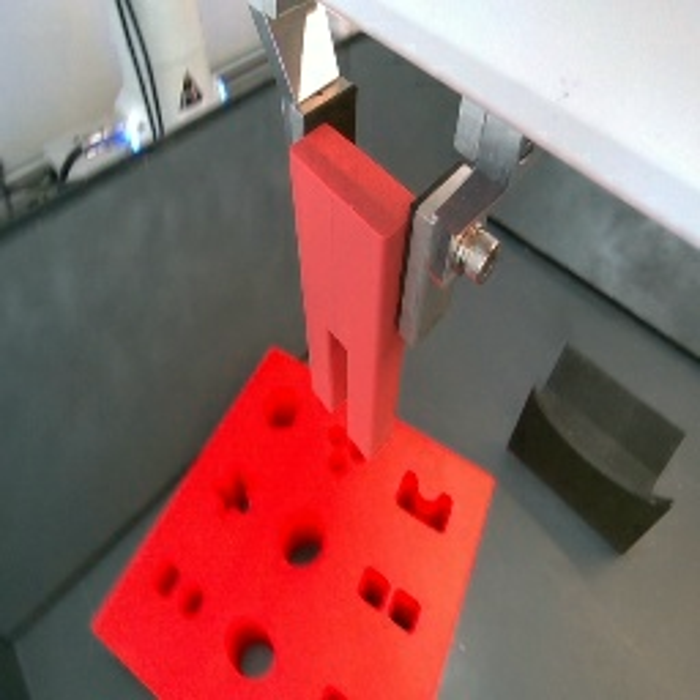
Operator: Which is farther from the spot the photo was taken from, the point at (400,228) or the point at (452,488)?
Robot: point at (452,488)
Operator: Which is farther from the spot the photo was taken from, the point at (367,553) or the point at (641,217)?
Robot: point at (641,217)
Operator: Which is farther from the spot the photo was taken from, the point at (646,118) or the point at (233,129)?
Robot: point at (233,129)
